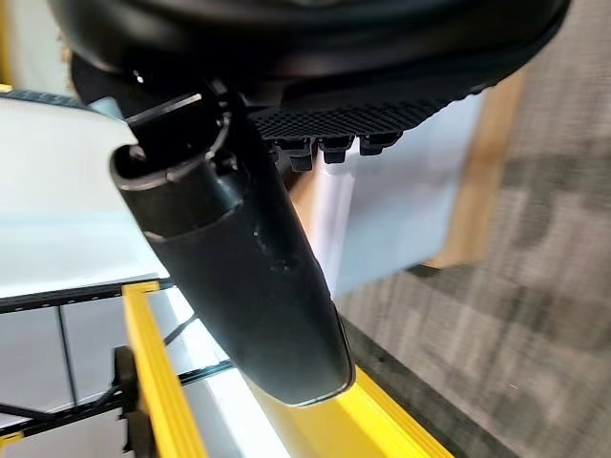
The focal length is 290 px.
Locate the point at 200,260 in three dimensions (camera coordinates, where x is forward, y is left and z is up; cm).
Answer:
(7.0, 2.5, -0.6)

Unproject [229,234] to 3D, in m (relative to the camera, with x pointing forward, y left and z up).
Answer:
(0.067, 0.018, 0.001)

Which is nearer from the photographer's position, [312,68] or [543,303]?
[312,68]

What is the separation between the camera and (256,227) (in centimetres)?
6.8

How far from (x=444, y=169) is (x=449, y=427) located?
2.153 ft

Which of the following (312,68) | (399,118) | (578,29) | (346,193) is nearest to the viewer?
(312,68)

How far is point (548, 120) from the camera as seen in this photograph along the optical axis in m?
0.54

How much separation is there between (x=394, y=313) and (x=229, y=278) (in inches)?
33.37

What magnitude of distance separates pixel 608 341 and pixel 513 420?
259mm

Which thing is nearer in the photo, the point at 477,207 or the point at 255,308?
the point at 255,308

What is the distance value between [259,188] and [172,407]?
652 mm

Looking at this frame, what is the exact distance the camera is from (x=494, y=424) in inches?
25.44

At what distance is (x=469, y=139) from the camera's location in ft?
1.71

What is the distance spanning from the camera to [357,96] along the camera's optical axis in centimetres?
6.4

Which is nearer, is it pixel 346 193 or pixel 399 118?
pixel 399 118

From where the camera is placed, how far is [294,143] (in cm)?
11.8

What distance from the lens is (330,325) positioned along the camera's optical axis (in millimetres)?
88

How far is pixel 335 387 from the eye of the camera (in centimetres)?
9.4

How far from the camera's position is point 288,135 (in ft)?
0.30

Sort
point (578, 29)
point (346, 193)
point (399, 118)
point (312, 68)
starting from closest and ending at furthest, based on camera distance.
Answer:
point (312, 68), point (399, 118), point (346, 193), point (578, 29)

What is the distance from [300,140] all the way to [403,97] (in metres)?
0.06

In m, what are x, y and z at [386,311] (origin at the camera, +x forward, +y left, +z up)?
(0.866, -0.243, -0.220)

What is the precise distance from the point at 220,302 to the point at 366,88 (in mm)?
62
